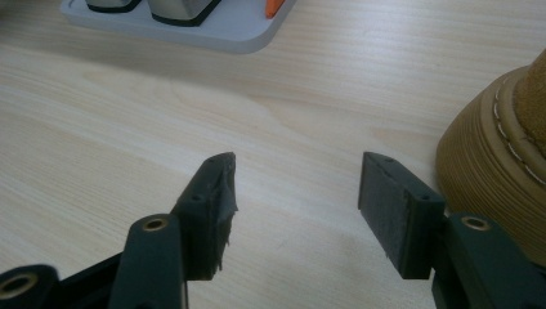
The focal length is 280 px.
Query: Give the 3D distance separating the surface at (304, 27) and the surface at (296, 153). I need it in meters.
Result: 0.117
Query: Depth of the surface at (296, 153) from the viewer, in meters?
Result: 0.168
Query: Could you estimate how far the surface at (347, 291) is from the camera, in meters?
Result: 0.128
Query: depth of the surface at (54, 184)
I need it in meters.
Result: 0.185
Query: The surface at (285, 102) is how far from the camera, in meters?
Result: 0.190
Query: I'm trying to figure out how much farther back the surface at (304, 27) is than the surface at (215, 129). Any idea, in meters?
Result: 0.038
